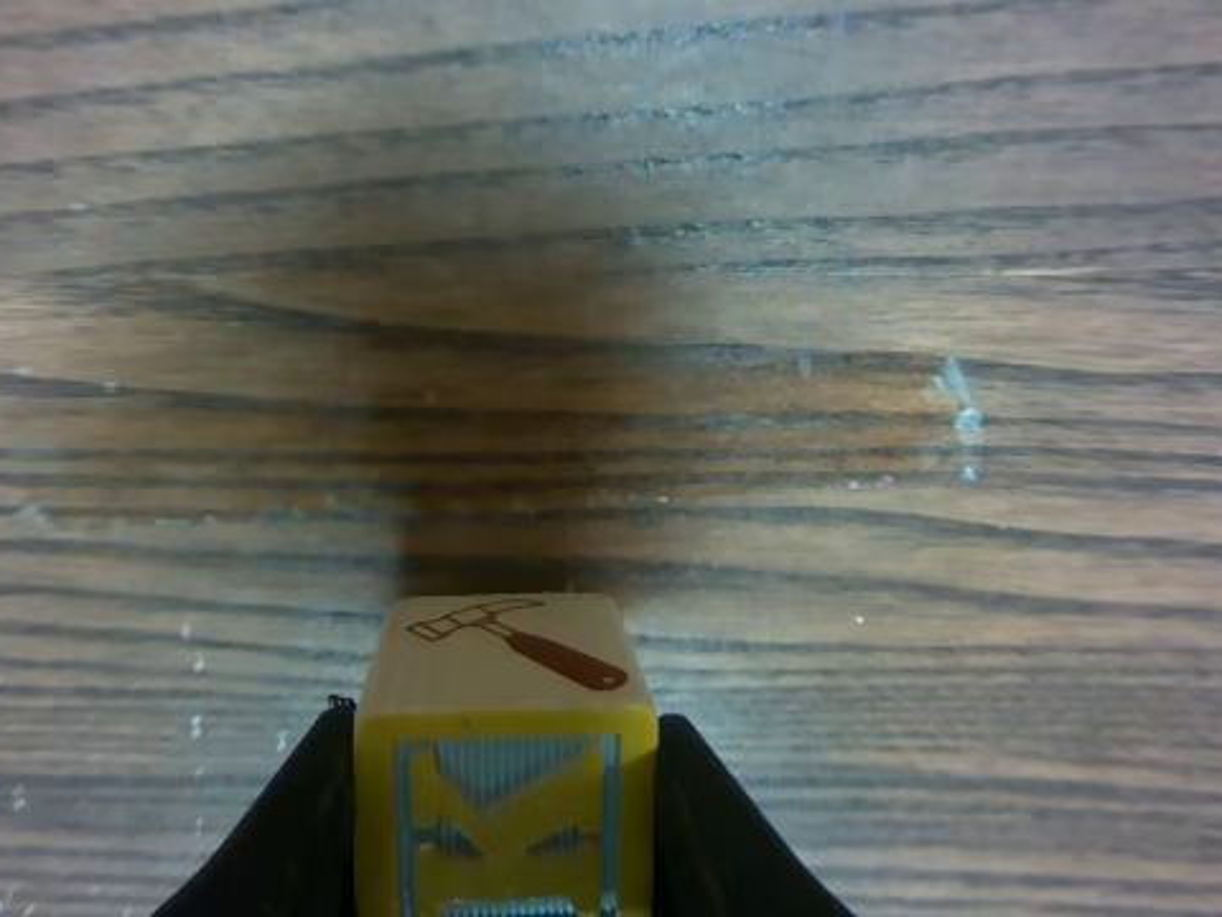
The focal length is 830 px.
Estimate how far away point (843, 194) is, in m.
0.104
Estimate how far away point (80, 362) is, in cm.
11.0
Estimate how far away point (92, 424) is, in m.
0.112
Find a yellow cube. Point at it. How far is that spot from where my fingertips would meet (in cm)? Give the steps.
Where the fingertips would meet: at (532, 758), depth: about 9.5 cm
Yellow cube: at (505, 717), depth: about 7.9 cm
Forward = object depth - fingertip depth = 7.9 - 9.5 = -1.6 cm
Right of the fingertips: about -0.3 cm
Down from the fingertips: about -1.0 cm
Distance = sqrt(forward^2 + right^2 + down^2) = sqrt((-1.6)^2 + (-0.3)^2 + (-1.0)^2) = 1.9 cm
